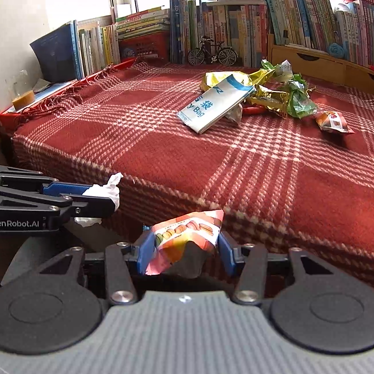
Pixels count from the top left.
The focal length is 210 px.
[request] For the cup at [23, 98] and the orange macaron snack packet at [185, 236], whose distance to the camera is larger?
[reply] The cup.
[request] Does the spot at [241, 60] fall at a range of less than 10 in from the camera? True or false?
[reply] False.
[request] Is the spot at [308, 200] further back in the scene than the spot at [191, 65]? True or false?
[reply] False.
